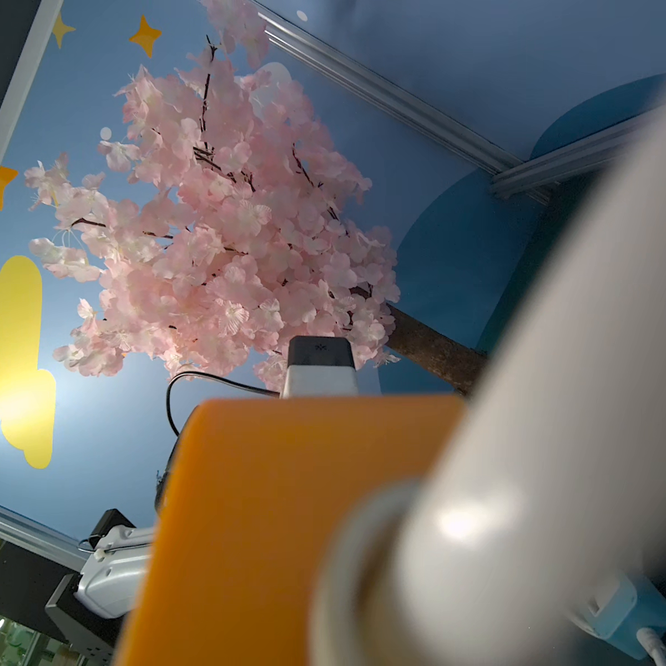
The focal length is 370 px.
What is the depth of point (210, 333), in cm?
43.1
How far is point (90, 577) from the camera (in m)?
0.397
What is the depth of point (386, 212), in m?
0.734
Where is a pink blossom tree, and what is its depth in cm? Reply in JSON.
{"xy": [241, 265], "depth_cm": 42.0}
